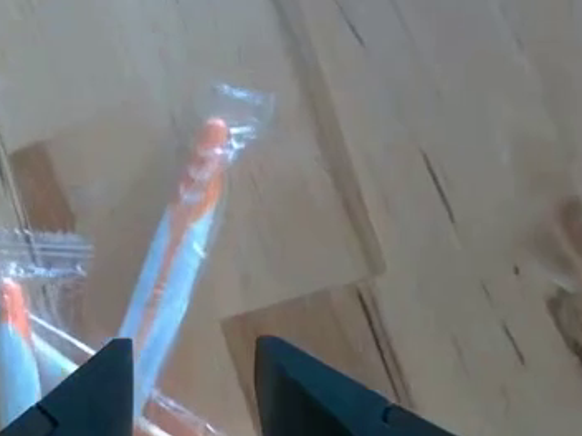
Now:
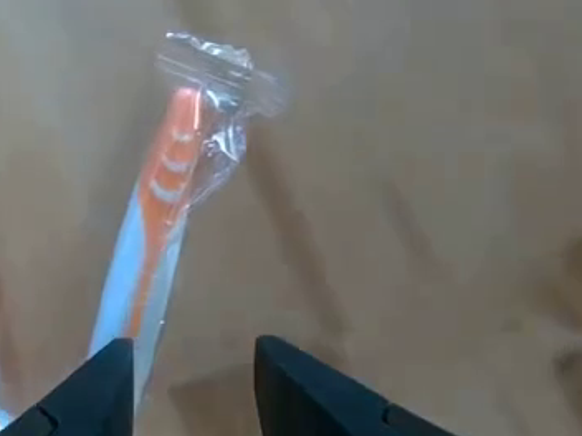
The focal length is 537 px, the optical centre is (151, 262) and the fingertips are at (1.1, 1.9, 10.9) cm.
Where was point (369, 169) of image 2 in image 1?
[409, 133]
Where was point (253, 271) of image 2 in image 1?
[309, 219]
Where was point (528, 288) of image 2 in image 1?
[527, 237]
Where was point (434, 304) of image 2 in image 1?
[454, 249]
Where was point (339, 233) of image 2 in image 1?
[383, 187]
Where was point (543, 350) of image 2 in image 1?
[537, 290]
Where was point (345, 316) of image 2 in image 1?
[382, 260]
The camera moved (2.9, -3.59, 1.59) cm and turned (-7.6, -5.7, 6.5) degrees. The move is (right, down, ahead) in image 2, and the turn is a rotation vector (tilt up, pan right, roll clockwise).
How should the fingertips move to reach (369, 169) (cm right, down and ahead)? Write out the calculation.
Match in image 1: (409, 133)
Lens distortion: small
Without the rotation = (409, 133) rotated by (7.6, 5.7, -6.5) degrees = (470, 10)
Parallax in y = 10 - 169 = -159 px
Pixels from centre = 10 - 262 = -252 px
Depth = (focal length · move down - pixels from centre · move ahead) / parallax = (537 · (-3.59) - (-252) · 1.59) / (-159) = (-1927.83 - (-400.68)) / (-159) = -1527.15 / (-159) = 9.6 cm
Right of the camera = (x - centre x) · depth / focal length = (369 - 151) · 9.6 / 537 = 3.9 cm
Down from the camera = (y - centre y) · depth / focal length = (169 - 262) · 9.6 / 537 = -1.7 cm
Offset = (right, down, depth) - fingertips = (3.9, -1.7, 9.6) - (1.1, 1.9, 10.9) = (2.8, -3.6, -1.3) cm
Is that point where the fingertips would close? no
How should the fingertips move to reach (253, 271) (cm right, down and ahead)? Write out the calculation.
Match in image 1: (309, 219)
Lens distortion: small
Without the rotation = (309, 219) rotated by (7.6, 5.7, -6.5) degrees = (363, 121)
Parallax in y = 121 - 271 = -150 px
Pixels from centre = 121 - 262 = -141 px
Depth = (focal length · move down - pixels from centre · move ahead) / parallax = (537 · (-3.59) - (-141) · 1.59) / (-150) = (-1927.83 - (-224.19)) / (-150) = -1703.64 / (-150) = 11.4 cm
Right of the camera = (x - centre x) · depth / focal length = (253 - 151) · 11.4 / 537 = 2.2 cm
Down from the camera = (y - centre y) · depth / focal length = (271 - 262) · 11.4 / 537 = 0.2 cm
Offset = (right, down, depth) - fingertips = (2.2, 0.2, 11.4) - (1.1, 1.9, 10.9) = (1.1, -1.7, 0.5) cm
Is that point where the fingertips would close? maybe
